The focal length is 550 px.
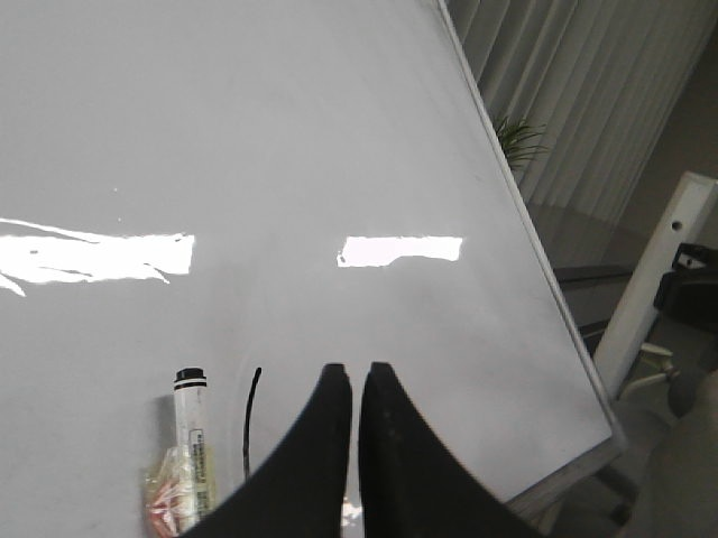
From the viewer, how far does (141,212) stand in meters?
0.312

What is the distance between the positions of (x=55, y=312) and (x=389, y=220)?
0.273m

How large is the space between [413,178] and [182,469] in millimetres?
341

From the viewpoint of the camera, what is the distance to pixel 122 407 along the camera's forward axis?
0.269 metres

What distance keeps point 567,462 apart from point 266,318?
1.091ft

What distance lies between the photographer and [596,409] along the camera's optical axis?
0.583m

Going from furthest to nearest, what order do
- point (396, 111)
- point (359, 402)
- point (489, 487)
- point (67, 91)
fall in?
point (396, 111), point (489, 487), point (359, 402), point (67, 91)

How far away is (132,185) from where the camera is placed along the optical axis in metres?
0.315

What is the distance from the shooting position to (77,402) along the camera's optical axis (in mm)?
257

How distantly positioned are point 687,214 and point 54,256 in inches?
22.08

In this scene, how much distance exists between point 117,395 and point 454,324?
28.4cm

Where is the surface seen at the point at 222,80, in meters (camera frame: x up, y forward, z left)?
(0.118, 0.392, 0.097)

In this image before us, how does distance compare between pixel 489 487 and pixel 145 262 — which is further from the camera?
pixel 489 487

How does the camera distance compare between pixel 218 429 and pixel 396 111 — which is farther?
pixel 396 111

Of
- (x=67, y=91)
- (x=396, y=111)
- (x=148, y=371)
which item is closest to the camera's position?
(x=148, y=371)

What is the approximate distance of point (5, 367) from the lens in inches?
9.55

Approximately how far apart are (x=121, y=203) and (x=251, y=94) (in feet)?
0.476

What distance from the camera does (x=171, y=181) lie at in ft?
1.092

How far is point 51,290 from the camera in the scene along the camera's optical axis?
0.266m

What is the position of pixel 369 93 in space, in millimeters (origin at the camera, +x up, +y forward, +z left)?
(146, 529, -9)

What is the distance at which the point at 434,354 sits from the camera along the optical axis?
43.7cm

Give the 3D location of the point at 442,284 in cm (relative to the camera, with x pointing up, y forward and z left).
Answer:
(-3.3, 48.7, -7.3)

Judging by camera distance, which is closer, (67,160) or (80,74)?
(67,160)
